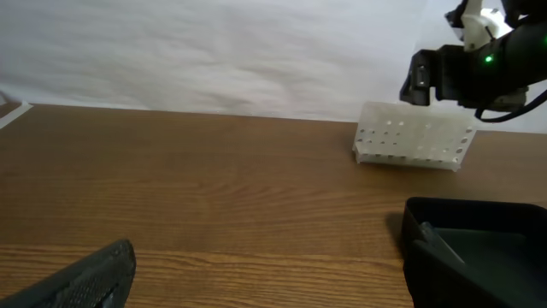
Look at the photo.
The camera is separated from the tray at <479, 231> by 13.8 inches.
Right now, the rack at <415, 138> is 17.3 inches from the gripper tips.
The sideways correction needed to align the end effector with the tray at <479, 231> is 10.4 inches to the right.
